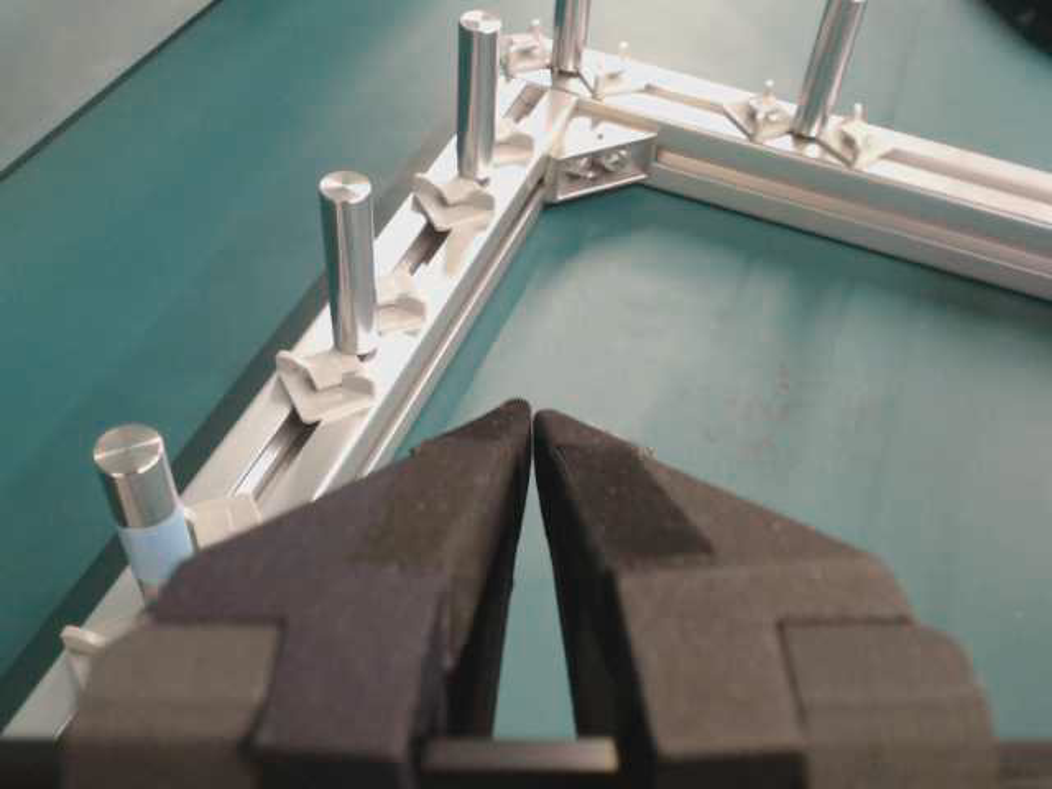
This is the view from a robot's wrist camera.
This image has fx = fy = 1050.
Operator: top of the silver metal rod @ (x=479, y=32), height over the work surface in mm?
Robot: Its top is 78 millimetres up.
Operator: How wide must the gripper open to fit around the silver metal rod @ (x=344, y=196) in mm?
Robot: Approximately 11 millimetres.
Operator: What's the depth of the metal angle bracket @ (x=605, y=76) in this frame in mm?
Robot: The metal angle bracket @ (x=605, y=76) sits about 365 millimetres away.
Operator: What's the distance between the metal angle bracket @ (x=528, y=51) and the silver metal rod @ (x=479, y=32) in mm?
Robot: 99 millimetres
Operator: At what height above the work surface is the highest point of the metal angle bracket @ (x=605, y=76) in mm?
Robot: Its top is 28 millimetres up.
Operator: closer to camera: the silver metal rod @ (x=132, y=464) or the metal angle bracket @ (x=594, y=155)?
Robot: The silver metal rod, by the look of it.
